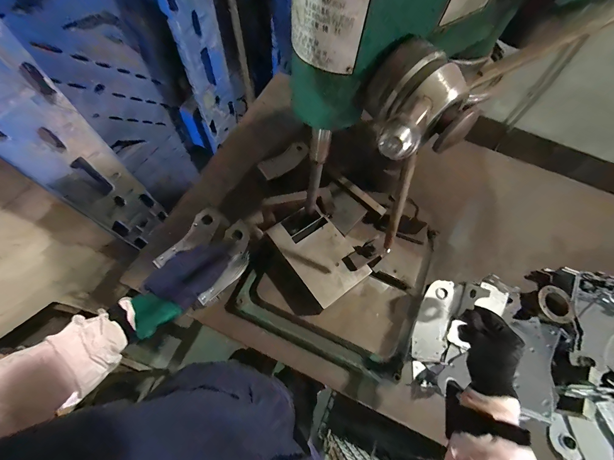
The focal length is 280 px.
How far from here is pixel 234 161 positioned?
0.76 meters

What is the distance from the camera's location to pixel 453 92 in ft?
0.72

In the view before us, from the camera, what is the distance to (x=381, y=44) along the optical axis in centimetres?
22.4

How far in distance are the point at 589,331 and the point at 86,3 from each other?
125.8cm

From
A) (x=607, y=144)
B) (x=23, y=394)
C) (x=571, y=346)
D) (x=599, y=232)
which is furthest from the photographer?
(x=607, y=144)

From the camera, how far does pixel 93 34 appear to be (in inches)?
23.75

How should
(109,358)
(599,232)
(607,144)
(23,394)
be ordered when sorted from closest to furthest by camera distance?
(23,394)
(109,358)
(599,232)
(607,144)

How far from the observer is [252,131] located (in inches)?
30.43

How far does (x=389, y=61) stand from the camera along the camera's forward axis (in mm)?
241

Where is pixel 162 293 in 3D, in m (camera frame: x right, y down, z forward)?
(-0.219, 0.096, 0.420)

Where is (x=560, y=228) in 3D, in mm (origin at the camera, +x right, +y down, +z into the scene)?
(649, -4, 709)

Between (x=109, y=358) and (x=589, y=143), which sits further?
(x=589, y=143)

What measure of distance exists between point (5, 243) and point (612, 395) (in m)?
1.36

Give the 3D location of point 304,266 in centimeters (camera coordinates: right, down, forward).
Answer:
(-0.4, 6.7, 51.2)

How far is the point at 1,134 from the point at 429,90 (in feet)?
2.11

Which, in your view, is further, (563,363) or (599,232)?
(599,232)

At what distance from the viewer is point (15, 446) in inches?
7.72

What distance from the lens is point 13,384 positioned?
297 millimetres

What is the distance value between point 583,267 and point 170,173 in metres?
1.27

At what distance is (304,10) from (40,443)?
369mm

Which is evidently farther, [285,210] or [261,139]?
[261,139]

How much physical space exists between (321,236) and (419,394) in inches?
14.96

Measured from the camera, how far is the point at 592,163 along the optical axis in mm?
1157
